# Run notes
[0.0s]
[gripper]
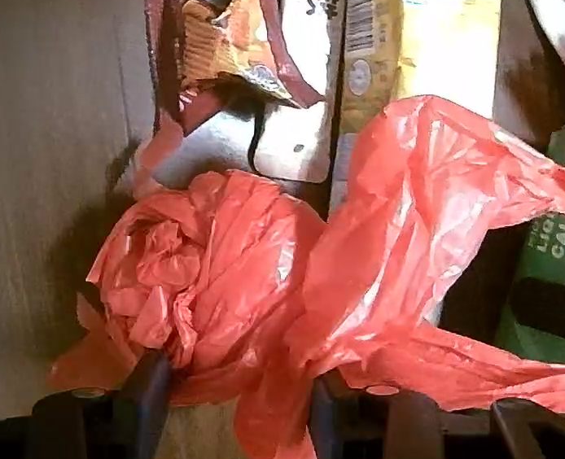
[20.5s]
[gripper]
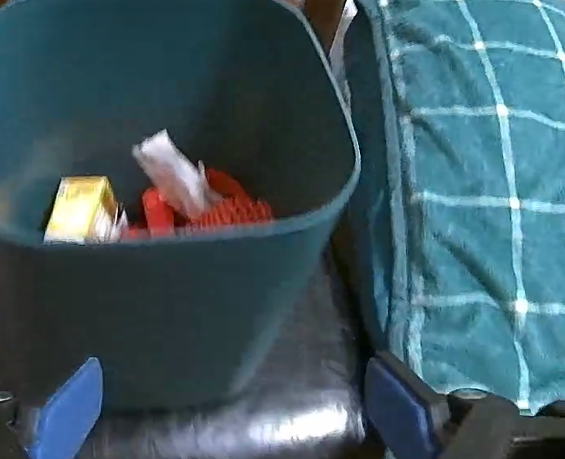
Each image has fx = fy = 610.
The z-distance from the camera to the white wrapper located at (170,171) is 488 mm.
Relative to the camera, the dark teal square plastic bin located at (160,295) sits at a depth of 330 mm.
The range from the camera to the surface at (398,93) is 645 mm.
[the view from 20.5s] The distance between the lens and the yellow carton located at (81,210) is 504 mm.
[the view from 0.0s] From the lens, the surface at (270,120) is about 225 mm away.
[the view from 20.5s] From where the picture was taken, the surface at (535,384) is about 505 mm away.
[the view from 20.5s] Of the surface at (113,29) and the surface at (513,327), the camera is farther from the surface at (513,327).
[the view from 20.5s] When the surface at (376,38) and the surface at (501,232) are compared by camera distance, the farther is the surface at (376,38).
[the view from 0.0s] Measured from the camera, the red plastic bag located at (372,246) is 133 mm away.
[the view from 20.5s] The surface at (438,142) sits 597 mm from the camera.
